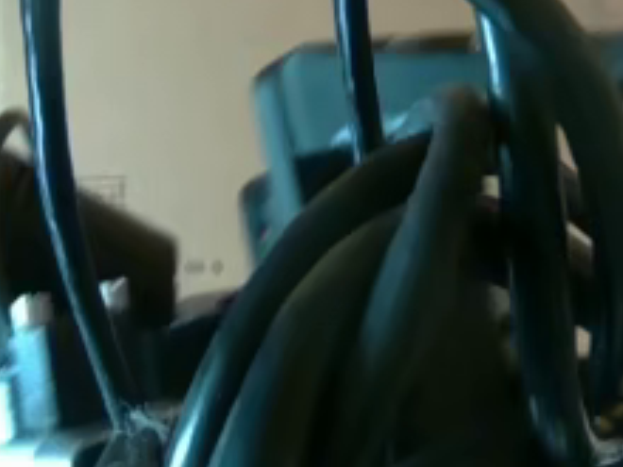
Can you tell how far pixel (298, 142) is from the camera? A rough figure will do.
about 0.17 m
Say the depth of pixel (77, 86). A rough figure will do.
about 0.99 m
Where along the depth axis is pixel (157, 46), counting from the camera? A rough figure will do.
about 1.00 m
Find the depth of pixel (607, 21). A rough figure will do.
about 0.96 m
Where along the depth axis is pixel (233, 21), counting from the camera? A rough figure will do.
about 1.00 m
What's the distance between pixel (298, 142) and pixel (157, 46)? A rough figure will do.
about 0.86 m
